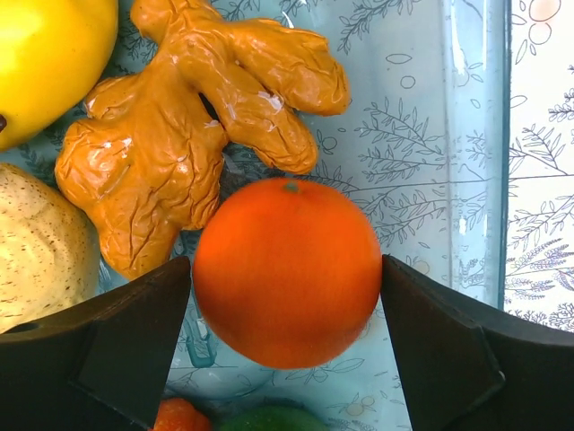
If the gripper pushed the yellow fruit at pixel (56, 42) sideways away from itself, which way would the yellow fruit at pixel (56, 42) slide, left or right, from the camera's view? Left.
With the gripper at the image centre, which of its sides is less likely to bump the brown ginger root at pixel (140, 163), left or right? Right.
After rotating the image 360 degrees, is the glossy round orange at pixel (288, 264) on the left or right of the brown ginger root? Right.
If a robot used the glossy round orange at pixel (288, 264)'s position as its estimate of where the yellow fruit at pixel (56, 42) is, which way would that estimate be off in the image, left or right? Right.
